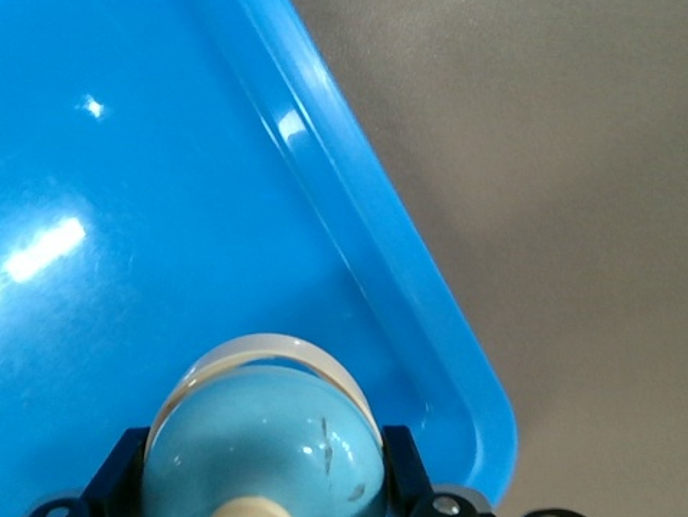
Seen from the camera, of the blue bell at column 266, row 477 and pixel column 297, row 294 the further one is pixel column 297, row 294.
The actual distance between the blue bell at column 266, row 477 and pixel column 292, row 362 is close to 0.03 m.
Seen from the camera, pixel column 174, row 285 lies at a depth of 0.20 m.
From the lens, pixel column 228, row 503 is about 0.11 m away.
A string stretched from pixel column 297, row 294 to pixel column 615, row 9 would measure 0.15 m.
The camera's distance to pixel column 100, row 126 is greater than its distance to pixel column 292, row 362 by 0.05 m.
Measured in 3D, the distance from pixel column 100, row 126 to pixel column 228, row 503 is 0.14 m.
From where the picture was taken, pixel column 438, row 235 is about 0.21 m away.
